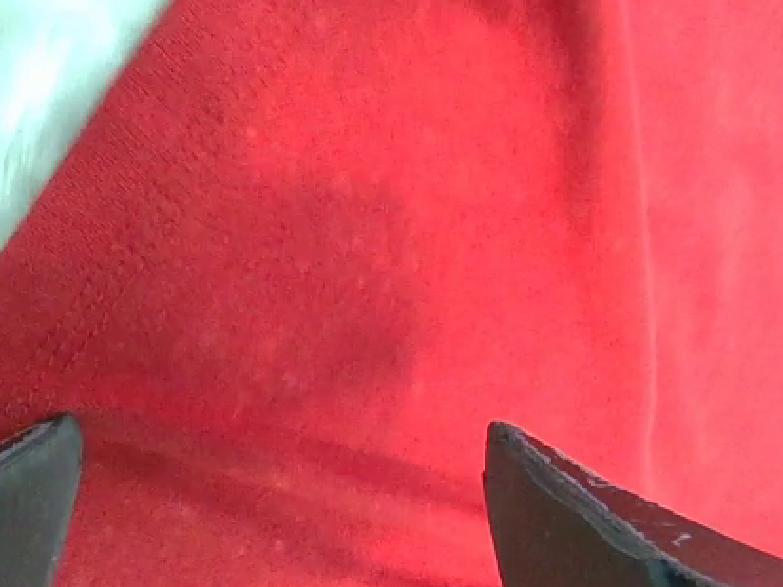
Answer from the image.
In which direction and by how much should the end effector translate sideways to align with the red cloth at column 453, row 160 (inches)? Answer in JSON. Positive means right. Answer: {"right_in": 1.5}
